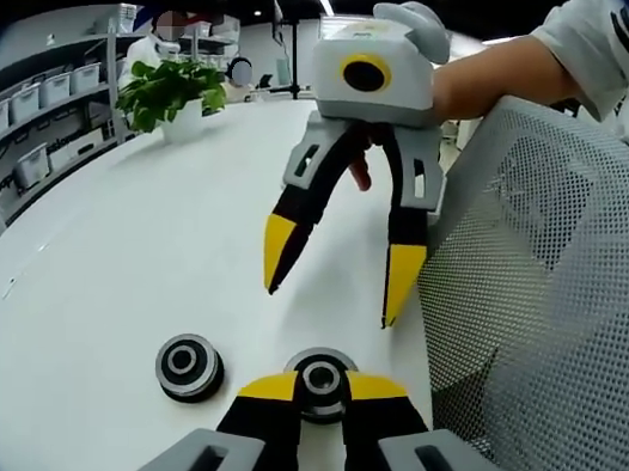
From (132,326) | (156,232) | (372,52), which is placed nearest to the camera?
(372,52)

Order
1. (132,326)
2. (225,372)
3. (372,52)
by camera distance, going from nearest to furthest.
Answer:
1. (372,52)
2. (225,372)
3. (132,326)

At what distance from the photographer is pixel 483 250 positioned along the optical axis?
0.581 ft

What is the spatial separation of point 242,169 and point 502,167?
1.256 feet

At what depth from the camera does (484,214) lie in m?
0.186

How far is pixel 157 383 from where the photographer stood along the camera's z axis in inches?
4.79

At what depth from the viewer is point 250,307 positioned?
0.584 feet

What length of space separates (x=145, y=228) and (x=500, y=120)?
417 millimetres

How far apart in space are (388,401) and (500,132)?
241mm

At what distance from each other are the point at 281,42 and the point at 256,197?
6.692 feet

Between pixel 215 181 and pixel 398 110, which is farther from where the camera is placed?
pixel 215 181

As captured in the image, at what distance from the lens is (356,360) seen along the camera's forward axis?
0.471 ft

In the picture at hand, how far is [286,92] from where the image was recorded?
177.3cm

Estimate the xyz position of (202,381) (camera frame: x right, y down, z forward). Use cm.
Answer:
(-6.3, 7.7, 11.1)

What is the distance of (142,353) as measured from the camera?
0.138 metres

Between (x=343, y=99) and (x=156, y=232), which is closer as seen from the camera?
(x=343, y=99)

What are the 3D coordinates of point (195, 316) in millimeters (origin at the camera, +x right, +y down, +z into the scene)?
(-91, 59, 170)

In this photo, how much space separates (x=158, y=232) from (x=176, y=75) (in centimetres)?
58.3

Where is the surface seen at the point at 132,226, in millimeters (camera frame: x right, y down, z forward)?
(-249, -18, 280)

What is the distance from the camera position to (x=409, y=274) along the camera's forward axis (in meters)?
0.131

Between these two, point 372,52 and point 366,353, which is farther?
point 366,353

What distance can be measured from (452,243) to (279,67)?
1987mm

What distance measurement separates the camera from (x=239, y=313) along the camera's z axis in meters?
0.173
